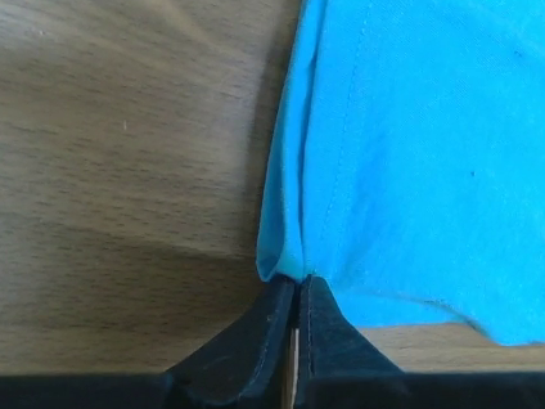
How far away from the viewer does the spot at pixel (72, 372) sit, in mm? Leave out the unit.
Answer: 137
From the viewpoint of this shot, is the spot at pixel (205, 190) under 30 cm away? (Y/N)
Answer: Y
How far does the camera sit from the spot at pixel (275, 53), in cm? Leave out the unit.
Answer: 14
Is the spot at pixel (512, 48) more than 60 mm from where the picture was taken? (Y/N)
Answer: Y
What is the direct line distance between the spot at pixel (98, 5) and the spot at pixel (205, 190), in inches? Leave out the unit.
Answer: 2
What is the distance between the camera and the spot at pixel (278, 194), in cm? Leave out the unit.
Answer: 14
